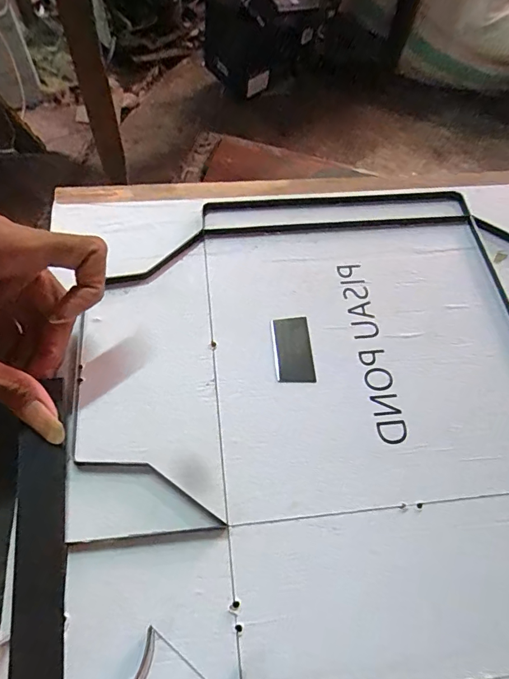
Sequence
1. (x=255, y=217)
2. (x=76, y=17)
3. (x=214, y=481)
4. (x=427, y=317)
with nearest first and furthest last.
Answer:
(x=214, y=481) < (x=427, y=317) < (x=255, y=217) < (x=76, y=17)

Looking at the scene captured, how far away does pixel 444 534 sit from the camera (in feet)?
0.73

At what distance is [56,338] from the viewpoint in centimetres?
24.9

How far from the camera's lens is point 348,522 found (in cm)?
22.4

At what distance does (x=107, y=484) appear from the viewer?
229mm

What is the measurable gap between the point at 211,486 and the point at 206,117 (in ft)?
5.29

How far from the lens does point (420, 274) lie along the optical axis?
315 mm

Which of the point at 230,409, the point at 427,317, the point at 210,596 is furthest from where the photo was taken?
the point at 427,317

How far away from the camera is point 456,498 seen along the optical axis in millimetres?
233

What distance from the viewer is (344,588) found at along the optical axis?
0.685 feet

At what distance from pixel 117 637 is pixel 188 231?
253mm

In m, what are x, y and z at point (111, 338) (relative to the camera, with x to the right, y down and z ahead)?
(-0.090, 0.000, 0.280)

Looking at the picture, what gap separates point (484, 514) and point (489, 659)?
68 millimetres

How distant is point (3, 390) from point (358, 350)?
204mm

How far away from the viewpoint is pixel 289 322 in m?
0.29

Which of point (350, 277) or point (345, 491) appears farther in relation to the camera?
point (350, 277)

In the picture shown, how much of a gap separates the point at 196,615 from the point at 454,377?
0.657 feet

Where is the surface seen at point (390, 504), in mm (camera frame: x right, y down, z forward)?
(73, 89, 230)

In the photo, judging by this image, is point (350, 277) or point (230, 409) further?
point (350, 277)

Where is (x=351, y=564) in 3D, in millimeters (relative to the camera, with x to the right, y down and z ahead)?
(50, 115, 214)

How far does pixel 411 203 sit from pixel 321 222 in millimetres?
75

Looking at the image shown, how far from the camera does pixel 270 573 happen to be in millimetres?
210

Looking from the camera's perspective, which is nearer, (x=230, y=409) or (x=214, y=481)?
(x=214, y=481)
